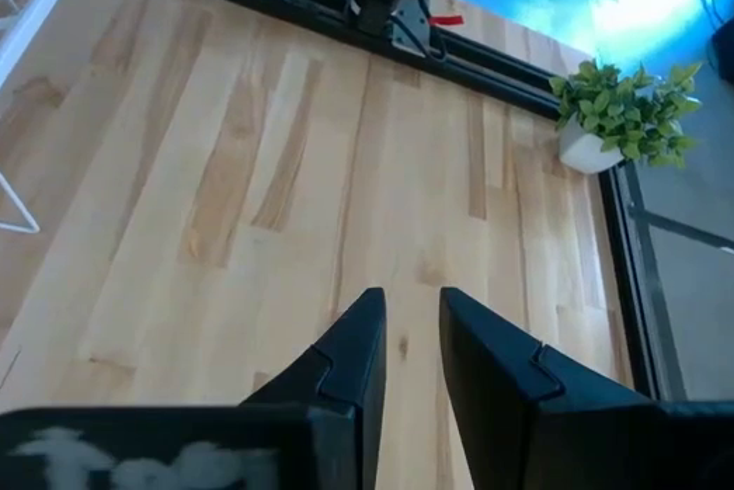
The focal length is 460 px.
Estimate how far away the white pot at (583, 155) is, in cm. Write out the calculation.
Physical size ≈ 7.4 cm
Edge pixels: (561, 135), (608, 168)
Size in the image = √((608 - 561)² + (168 - 135)²) = 57 px
Depth = focal length · physical size / size in the image = 460 · 7.4 / 57 = 59.7 cm
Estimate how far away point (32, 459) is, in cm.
3.6
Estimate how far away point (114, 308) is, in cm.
35.3
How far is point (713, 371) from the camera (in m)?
1.756
